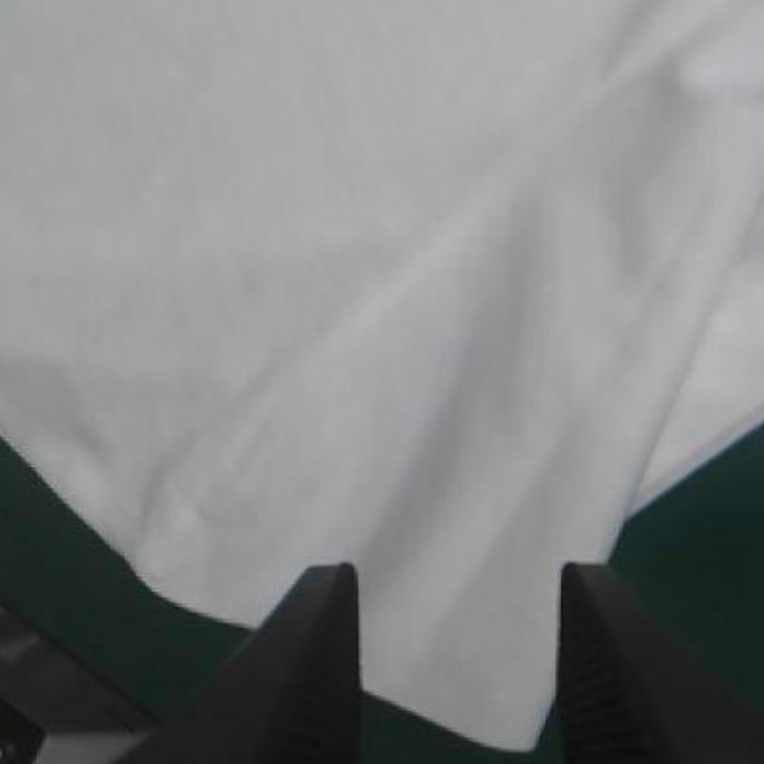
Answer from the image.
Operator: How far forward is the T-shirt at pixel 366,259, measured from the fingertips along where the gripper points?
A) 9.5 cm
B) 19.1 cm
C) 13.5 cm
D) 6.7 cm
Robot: C) 13.5 cm
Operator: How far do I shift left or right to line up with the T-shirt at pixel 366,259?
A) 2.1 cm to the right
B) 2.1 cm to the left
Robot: B) 2.1 cm to the left
